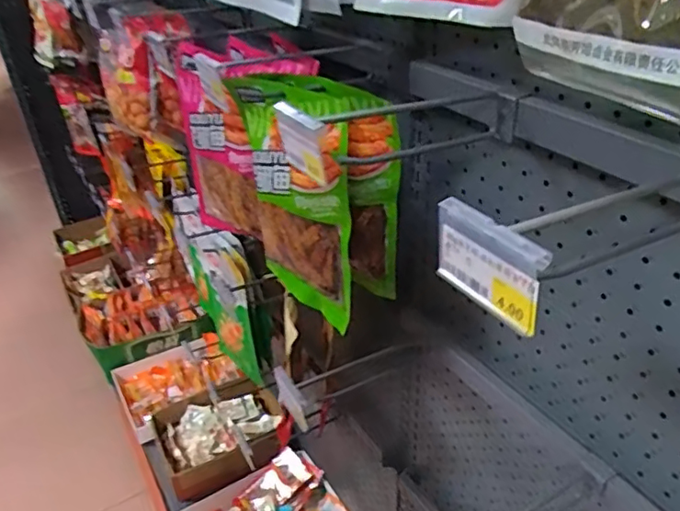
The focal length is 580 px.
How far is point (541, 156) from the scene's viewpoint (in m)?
0.494

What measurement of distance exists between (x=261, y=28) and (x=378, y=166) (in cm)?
22.8

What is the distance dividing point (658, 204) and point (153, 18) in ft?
2.378

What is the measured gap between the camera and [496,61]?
0.509 meters

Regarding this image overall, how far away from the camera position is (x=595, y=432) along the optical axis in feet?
1.780

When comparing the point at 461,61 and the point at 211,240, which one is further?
the point at 211,240

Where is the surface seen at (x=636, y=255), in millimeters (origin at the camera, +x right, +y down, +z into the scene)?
(226, 0, 445)

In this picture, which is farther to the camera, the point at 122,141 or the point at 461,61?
the point at 122,141

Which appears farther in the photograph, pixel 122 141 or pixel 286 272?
pixel 122 141

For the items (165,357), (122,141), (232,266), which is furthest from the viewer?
(165,357)

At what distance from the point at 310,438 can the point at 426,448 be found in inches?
23.08

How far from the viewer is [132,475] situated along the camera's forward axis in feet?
4.720

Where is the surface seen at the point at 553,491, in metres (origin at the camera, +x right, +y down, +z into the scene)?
(0.227, 0.250, 0.619)

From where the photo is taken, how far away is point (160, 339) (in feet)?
5.185

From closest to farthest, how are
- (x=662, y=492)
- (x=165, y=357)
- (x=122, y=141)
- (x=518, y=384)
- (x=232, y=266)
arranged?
(x=662, y=492)
(x=518, y=384)
(x=232, y=266)
(x=122, y=141)
(x=165, y=357)

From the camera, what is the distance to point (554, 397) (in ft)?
1.884

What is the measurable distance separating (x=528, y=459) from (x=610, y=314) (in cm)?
23.8

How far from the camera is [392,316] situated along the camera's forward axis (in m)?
0.773

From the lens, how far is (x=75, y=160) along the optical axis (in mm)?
1698

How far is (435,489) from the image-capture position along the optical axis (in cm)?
85.2

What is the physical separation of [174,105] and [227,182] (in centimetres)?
27.7

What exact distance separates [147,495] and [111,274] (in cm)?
69.4

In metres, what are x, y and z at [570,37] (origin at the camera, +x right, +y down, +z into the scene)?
(0.141, -0.133, 0.356)
